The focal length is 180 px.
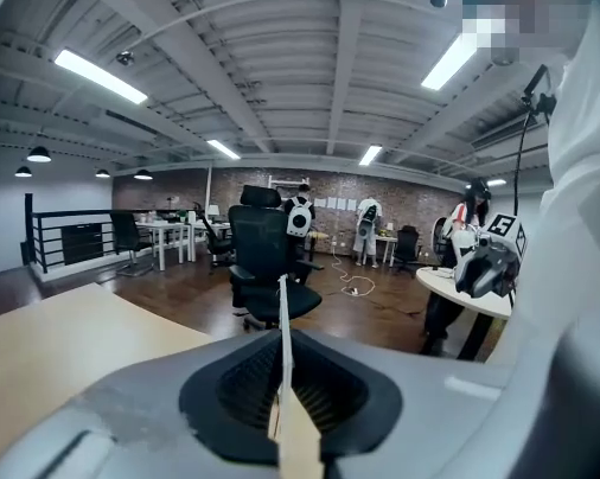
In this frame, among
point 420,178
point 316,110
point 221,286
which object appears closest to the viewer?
point 221,286

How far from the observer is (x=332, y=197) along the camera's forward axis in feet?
14.092

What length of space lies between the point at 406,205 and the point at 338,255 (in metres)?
2.089

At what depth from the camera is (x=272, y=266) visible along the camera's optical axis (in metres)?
1.304

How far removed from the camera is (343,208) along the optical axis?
14.125 feet

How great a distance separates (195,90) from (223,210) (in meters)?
2.860

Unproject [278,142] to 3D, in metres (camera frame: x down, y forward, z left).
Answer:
(-2.288, 3.899, 0.480)

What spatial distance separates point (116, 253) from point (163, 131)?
2.490 m

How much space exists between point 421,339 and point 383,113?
3057 mm

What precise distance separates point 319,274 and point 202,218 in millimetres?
2143

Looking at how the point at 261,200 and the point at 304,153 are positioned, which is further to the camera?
the point at 304,153

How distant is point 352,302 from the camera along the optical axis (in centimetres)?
218.5

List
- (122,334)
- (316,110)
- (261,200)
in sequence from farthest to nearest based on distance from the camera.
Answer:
(316,110) → (261,200) → (122,334)

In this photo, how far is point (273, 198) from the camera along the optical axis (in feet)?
4.433

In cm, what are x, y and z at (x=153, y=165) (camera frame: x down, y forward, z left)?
(-218.8, 396.5, 418.2)

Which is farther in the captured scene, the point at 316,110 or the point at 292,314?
the point at 316,110

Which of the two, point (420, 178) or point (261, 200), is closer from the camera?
point (261, 200)

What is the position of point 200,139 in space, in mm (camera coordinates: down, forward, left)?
(-2330, 3411, 2220)

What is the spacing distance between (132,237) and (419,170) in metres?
5.807

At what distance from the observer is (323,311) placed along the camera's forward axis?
1930 mm

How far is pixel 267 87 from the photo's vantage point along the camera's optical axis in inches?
80.13

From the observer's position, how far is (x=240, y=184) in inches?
167.11

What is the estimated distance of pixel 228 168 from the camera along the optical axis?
4.205m
